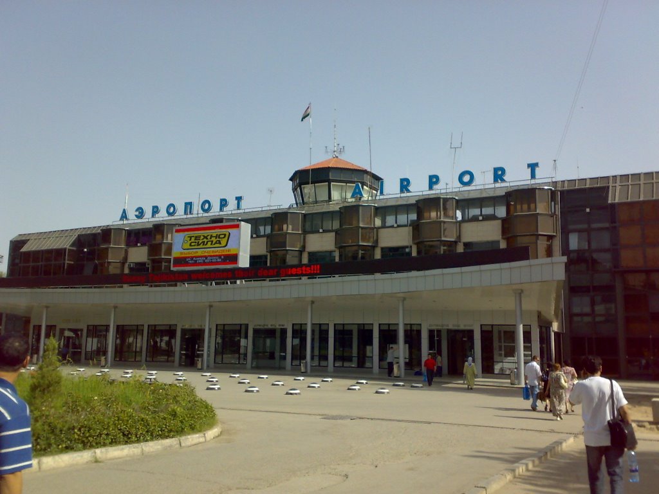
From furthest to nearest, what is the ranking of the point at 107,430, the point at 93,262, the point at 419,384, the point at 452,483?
the point at 93,262, the point at 419,384, the point at 107,430, the point at 452,483

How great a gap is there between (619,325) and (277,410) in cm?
3928

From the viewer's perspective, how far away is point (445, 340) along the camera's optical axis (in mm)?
40469

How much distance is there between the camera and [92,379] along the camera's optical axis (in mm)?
14352

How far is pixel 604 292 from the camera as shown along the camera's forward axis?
48.9 metres

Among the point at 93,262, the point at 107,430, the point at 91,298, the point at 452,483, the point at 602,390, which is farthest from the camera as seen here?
the point at 93,262

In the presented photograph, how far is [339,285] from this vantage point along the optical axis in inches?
1396

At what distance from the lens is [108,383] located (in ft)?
48.4

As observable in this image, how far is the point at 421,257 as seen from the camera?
33219 millimetres

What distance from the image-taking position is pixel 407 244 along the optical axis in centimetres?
4556

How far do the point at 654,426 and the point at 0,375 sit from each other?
17.5 meters

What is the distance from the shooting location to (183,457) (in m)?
10.2

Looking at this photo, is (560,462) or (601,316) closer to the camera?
(560,462)

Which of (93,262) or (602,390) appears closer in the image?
(602,390)

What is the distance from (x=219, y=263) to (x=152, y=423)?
110 ft

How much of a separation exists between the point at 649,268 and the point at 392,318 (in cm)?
2192

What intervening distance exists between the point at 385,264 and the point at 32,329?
40923 mm

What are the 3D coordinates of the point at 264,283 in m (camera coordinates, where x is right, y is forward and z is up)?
(-4.27, 38.47, -2.40)

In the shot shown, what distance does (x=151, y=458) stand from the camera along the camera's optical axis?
33.2 feet

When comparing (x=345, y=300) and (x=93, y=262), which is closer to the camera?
(x=345, y=300)

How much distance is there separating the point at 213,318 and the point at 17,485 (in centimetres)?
4482

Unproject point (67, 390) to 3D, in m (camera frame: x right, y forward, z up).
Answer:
(-5.73, 12.73, -3.13)

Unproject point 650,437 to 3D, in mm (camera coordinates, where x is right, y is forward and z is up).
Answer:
(7831, 14195, -4633)
